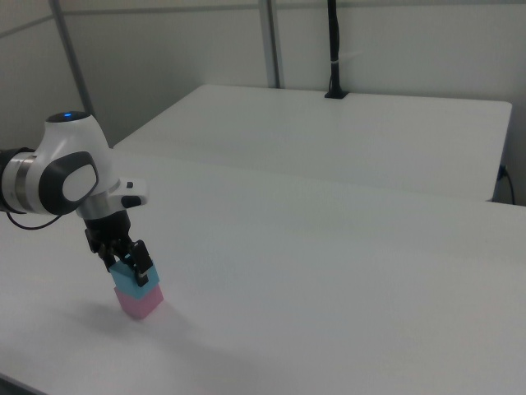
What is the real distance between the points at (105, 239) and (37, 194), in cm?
18.8
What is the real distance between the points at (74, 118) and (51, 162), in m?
0.088
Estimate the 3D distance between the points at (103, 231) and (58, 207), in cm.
14.6
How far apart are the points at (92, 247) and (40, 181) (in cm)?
28.6
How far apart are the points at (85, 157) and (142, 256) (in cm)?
22.0
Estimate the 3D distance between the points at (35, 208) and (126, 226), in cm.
18.8
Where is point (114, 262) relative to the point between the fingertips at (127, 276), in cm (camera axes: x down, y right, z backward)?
-2.5, -3.3, -2.2
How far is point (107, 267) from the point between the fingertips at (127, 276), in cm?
4.8
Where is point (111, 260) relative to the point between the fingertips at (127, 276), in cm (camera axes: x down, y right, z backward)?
-3.1, -3.7, -1.3
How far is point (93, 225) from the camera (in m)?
0.878
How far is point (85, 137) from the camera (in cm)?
79.1
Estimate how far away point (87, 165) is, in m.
0.776
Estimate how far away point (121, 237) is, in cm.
90.3
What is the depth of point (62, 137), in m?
0.767
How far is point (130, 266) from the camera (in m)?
0.929
